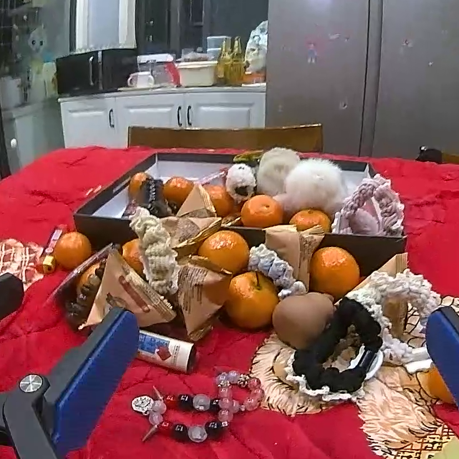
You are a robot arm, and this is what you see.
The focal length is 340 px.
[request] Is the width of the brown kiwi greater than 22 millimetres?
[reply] yes
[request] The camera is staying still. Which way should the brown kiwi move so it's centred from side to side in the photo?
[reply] left
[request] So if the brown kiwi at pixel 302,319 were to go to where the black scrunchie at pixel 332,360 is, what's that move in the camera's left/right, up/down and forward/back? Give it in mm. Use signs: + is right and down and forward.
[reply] (19, 26, -8)
